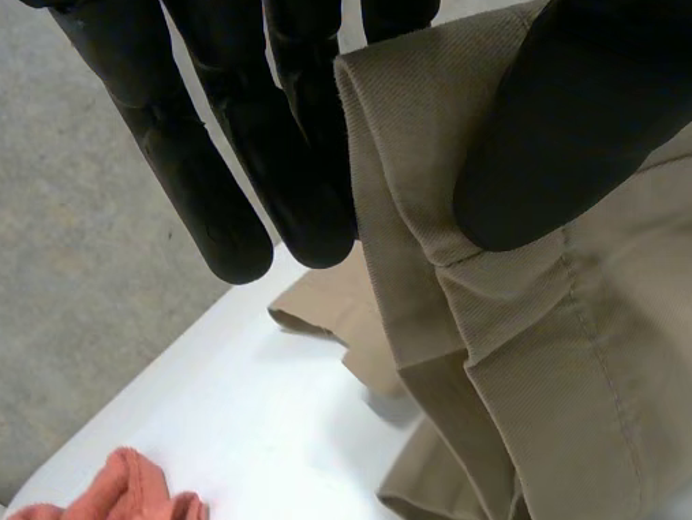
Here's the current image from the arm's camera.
Operator: What depth would a depth sensor at the camera report for the spot at <193, 451>, in centimeters? Just the number.
Robot: 40.2
Operator: please estimate depth for the spot at <126, 179>
[centimeters] Just the number.
Robot: 64.2
Operator: Which is more close to camera, the spot at <184, 332> or the spot at <365, 395>?
Robot: spot at <365, 395>
